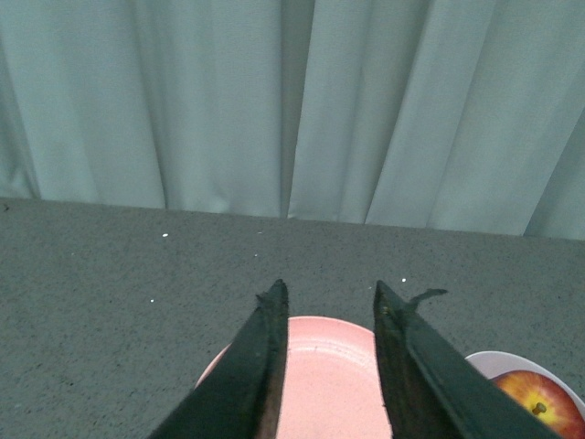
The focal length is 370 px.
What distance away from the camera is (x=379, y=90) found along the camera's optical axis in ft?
1.567

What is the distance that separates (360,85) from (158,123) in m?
0.289

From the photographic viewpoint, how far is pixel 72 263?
1.566 feet

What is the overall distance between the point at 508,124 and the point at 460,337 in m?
0.293

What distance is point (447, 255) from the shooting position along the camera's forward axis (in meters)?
0.547

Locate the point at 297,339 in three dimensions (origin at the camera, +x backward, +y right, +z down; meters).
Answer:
(-0.381, 0.006, 0.119)

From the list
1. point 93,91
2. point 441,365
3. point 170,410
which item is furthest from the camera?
point 93,91

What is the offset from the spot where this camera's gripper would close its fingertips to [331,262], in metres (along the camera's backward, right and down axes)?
(-0.413, 0.046, 0.033)

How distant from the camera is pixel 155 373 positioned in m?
0.359

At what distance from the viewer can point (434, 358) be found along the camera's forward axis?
0.226ft

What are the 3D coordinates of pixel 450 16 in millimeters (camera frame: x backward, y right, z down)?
(-407, 178, -235)

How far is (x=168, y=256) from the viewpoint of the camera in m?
0.500

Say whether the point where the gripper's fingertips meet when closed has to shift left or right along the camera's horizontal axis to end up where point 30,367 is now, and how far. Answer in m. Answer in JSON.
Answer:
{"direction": "left", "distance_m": 0.268}

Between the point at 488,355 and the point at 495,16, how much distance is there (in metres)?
0.381

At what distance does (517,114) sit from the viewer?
0.482 metres

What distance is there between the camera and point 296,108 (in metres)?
0.505

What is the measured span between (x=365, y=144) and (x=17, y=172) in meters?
0.545

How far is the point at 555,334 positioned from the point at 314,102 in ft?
1.341

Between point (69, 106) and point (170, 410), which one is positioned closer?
point (170, 410)

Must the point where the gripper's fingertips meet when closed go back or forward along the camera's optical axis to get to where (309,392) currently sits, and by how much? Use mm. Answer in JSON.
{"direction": "forward", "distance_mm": 241}

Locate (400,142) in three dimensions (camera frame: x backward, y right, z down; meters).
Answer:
(-0.493, 0.148, -0.112)

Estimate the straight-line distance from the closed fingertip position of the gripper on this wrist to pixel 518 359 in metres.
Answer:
0.344

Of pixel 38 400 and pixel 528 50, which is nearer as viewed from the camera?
pixel 38 400

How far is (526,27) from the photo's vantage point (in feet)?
1.399

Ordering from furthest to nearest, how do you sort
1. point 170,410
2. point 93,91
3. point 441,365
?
point 93,91 → point 170,410 → point 441,365

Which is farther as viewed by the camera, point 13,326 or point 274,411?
point 13,326

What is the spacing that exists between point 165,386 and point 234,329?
0.091 m
